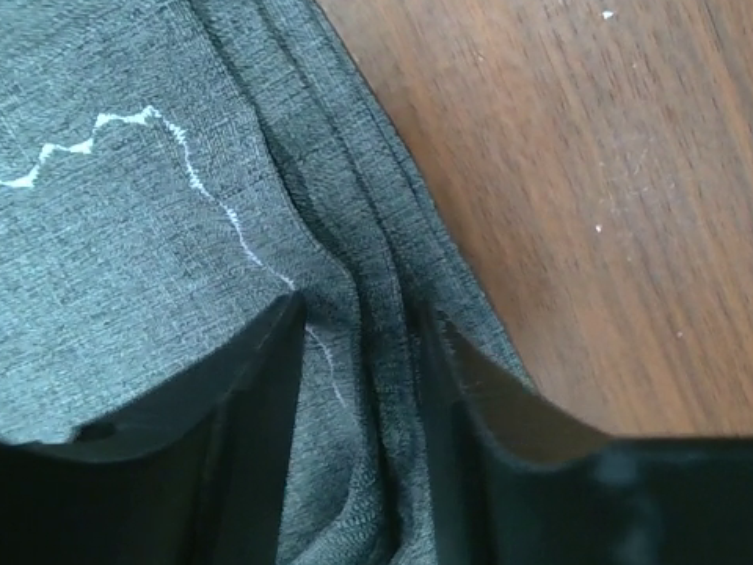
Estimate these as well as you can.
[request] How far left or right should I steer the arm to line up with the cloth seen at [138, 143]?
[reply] My estimate is 2.0 in to the left.
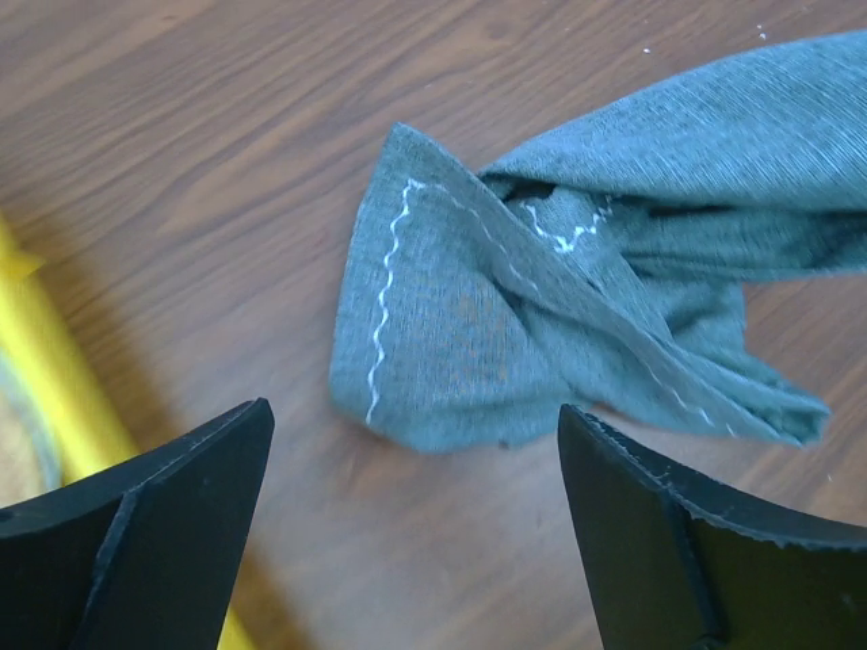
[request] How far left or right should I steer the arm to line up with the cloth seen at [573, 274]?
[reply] My estimate is 2.7 in to the right.
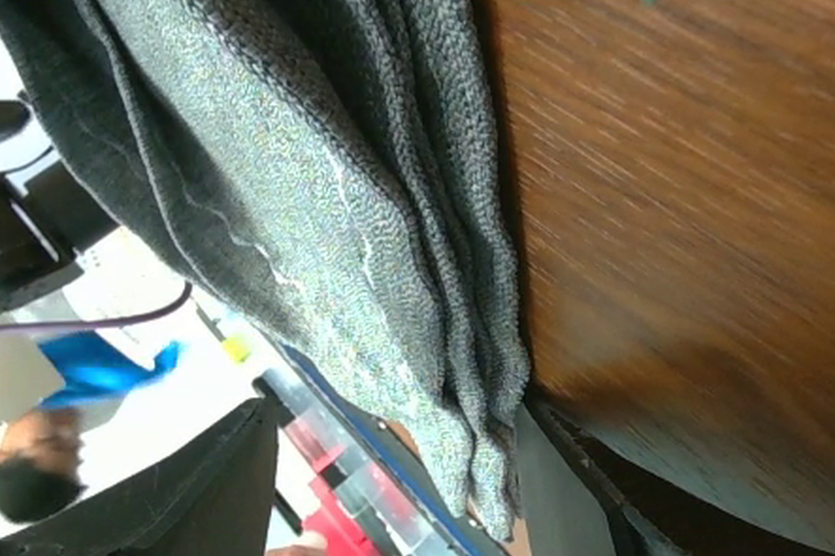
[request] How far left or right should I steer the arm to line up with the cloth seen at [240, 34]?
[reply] My estimate is 0.7 in to the left.
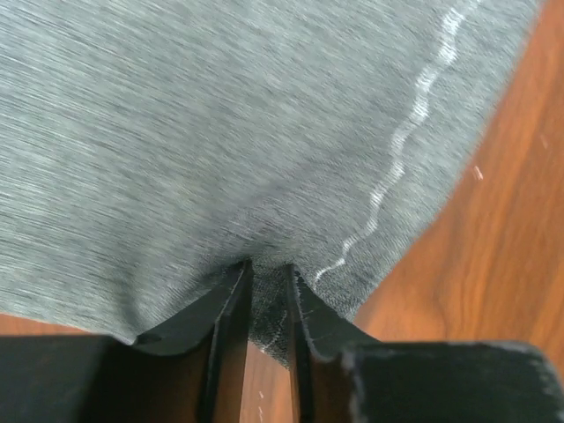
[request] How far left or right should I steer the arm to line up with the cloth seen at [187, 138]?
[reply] My estimate is 1.1 in to the left.
